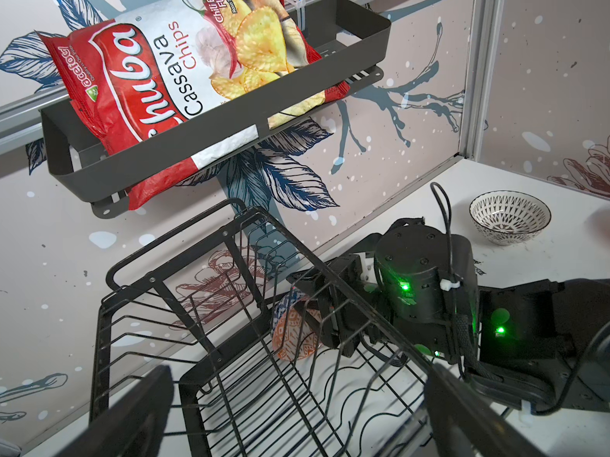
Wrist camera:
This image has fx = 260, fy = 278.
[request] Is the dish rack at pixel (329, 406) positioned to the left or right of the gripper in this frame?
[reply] right
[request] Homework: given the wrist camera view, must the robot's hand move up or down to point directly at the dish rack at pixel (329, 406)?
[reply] down
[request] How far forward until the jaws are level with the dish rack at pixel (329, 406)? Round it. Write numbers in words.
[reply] sixteen centimetres
